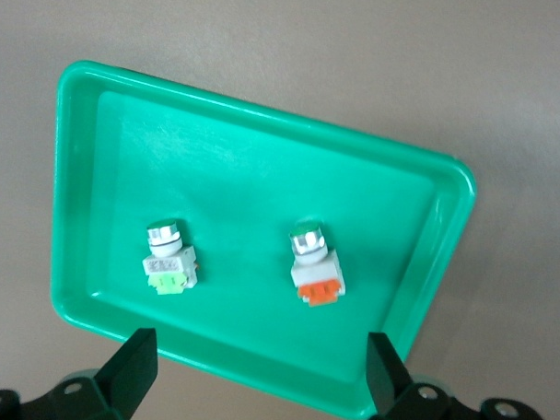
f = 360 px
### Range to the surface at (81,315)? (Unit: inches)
About 14.1 inches

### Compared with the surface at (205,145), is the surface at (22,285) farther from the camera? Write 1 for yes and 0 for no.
1

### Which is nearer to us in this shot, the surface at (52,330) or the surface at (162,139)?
The surface at (162,139)

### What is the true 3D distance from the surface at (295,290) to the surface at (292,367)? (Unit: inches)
About 3.3 inches

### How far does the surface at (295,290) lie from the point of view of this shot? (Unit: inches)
About 12.9 inches

